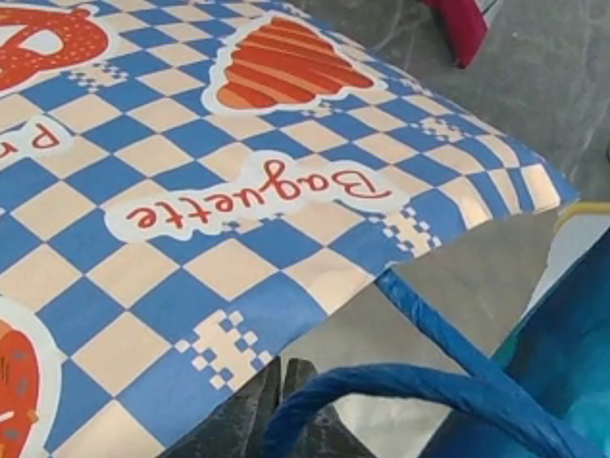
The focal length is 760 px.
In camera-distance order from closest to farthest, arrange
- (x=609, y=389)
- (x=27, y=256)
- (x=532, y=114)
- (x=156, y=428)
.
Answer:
(x=156, y=428) → (x=27, y=256) → (x=609, y=389) → (x=532, y=114)

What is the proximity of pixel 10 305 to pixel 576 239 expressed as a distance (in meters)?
0.406

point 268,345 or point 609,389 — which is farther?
point 609,389

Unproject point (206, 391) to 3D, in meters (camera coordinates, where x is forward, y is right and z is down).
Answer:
(0.130, -0.017, 0.028)

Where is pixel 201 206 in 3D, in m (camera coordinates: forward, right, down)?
(0.161, -0.022, -0.005)

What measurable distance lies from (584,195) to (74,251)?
0.628 m

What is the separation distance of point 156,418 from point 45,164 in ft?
0.232

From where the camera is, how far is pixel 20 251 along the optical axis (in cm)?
15.3

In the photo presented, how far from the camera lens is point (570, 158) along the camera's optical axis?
0.689 m

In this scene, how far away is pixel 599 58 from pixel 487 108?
0.571 feet

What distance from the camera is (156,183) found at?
0.166 m

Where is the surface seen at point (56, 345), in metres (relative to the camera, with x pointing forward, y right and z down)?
(0.139, -0.046, 0.022)

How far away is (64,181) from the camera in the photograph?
0.545 feet

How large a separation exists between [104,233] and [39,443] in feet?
0.146

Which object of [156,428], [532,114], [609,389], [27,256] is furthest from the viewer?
[532,114]

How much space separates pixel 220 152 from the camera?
17.7 cm

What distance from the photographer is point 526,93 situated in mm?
657

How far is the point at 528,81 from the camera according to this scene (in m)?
0.660

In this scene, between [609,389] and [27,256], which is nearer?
[27,256]

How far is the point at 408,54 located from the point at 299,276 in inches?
18.12

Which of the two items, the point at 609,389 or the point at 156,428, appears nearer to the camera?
the point at 156,428

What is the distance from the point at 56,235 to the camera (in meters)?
0.155

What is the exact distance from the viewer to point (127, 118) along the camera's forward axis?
0.604 ft
